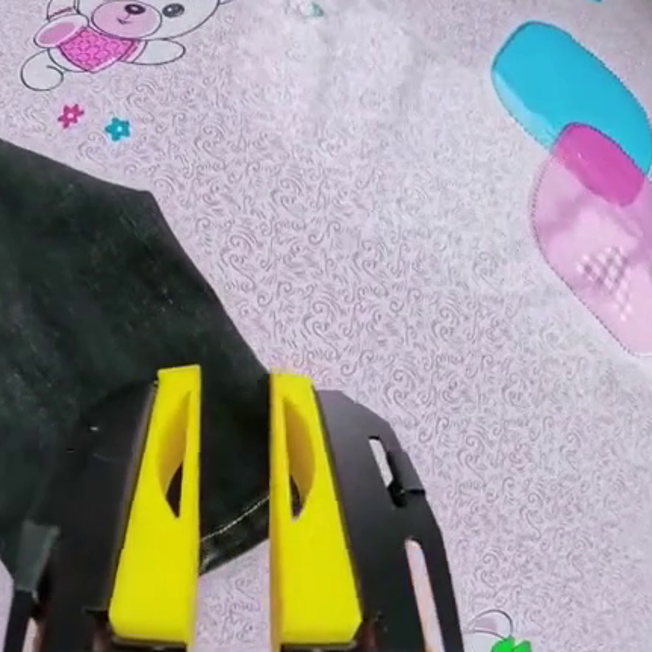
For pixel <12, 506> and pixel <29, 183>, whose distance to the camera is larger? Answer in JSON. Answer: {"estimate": "pixel <29, 183>"}
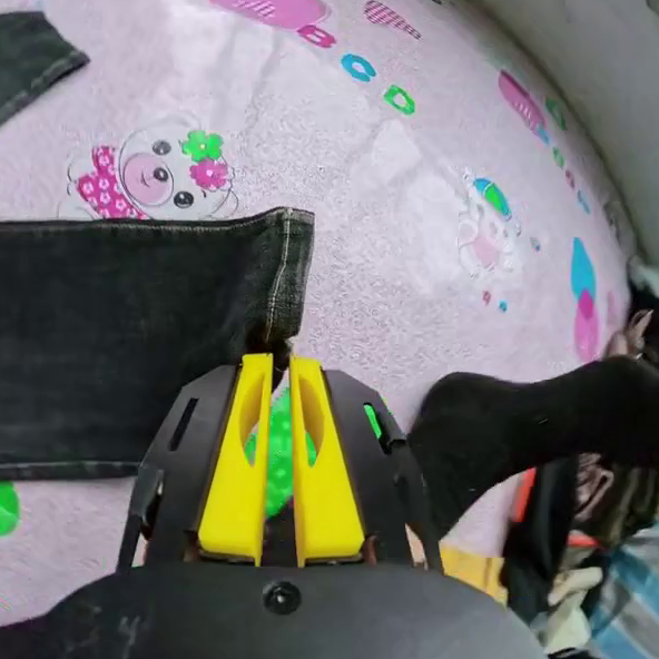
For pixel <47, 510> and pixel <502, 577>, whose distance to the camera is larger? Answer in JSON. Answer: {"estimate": "pixel <502, 577>"}
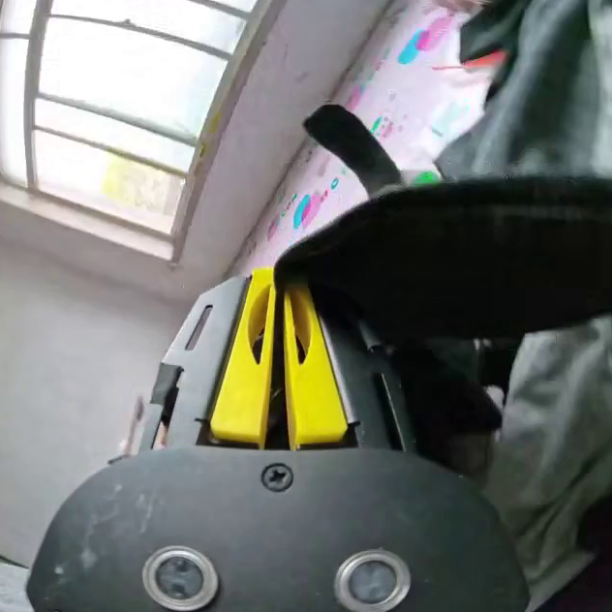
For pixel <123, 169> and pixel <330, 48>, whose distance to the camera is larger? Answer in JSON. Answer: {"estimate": "pixel <123, 169>"}
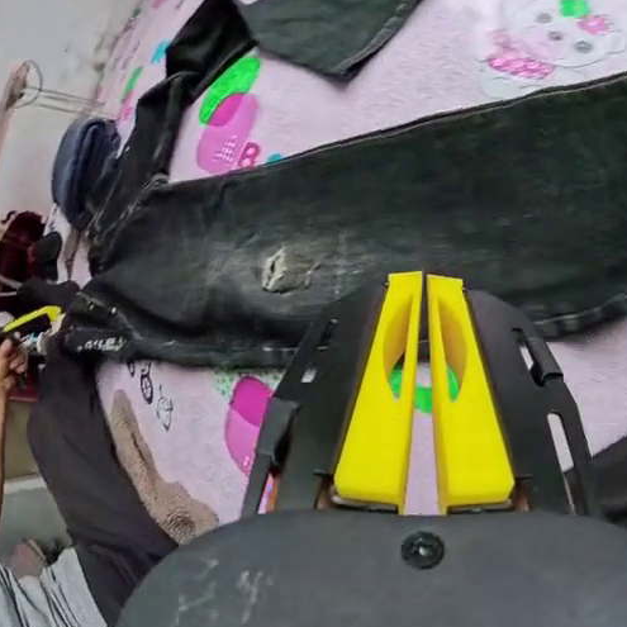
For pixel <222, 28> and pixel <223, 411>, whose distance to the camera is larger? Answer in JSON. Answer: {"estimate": "pixel <222, 28>"}
